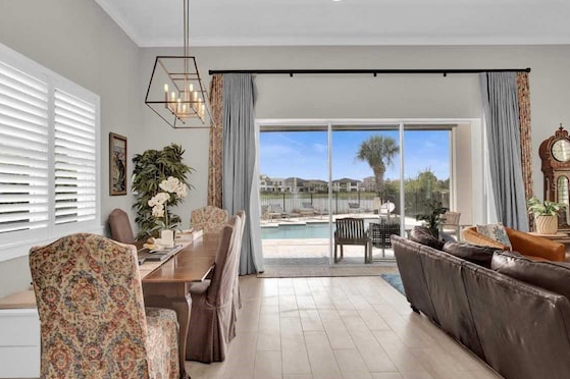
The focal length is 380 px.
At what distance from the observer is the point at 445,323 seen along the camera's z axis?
3.19m

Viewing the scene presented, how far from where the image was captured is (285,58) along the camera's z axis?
19.1 ft

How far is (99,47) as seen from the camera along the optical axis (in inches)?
173

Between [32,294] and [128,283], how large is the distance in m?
1.56

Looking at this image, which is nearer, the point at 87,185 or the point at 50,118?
the point at 50,118

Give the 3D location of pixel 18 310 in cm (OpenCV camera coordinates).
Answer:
(-182, 82, 256)

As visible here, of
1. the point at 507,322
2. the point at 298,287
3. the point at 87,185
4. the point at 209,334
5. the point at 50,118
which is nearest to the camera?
the point at 507,322

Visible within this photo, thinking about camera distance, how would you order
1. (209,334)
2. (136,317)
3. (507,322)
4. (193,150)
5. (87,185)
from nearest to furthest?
(136,317)
(507,322)
(209,334)
(87,185)
(193,150)

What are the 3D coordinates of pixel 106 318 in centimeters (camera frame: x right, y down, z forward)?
(-85, 61, 180)

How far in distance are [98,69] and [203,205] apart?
2350 millimetres

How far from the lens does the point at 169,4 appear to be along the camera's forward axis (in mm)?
4616

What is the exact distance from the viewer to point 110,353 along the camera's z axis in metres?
1.84

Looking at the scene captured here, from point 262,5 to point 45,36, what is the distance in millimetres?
2456

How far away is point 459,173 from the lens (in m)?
6.19

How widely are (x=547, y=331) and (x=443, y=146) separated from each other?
4.59 metres

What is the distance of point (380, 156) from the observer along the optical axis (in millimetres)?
6129

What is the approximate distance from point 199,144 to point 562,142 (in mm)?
5358

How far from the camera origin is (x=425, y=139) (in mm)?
6149

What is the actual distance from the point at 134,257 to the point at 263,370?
4.74 feet

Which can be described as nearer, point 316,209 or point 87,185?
point 87,185

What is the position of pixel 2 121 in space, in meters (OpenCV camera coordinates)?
(-2.11, -0.51, 2.78)

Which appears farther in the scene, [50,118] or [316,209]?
[316,209]

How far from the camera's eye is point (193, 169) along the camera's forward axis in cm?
575
